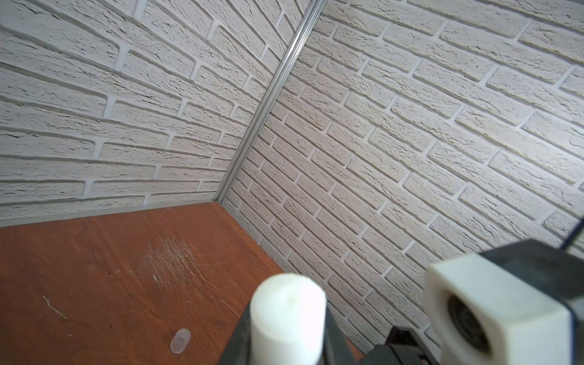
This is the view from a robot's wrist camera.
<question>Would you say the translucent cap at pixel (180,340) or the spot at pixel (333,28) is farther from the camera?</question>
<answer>The spot at pixel (333,28).</answer>
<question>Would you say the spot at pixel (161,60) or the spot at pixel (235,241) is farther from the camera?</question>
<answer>The spot at pixel (235,241).</answer>
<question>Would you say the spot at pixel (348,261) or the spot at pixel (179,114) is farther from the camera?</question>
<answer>The spot at pixel (348,261).</answer>
